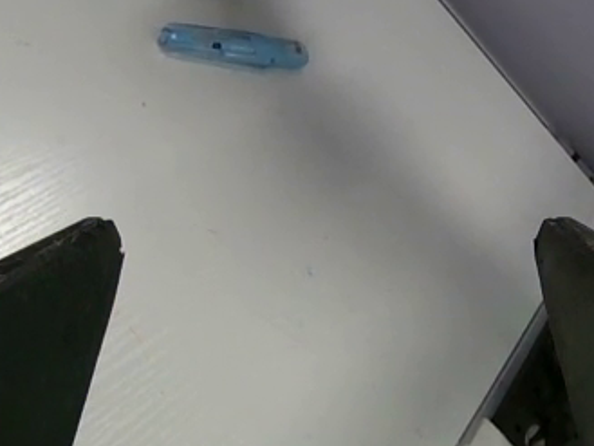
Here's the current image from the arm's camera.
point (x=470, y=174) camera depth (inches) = 23.3
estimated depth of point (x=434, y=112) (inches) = 23.8
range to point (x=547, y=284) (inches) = 5.7
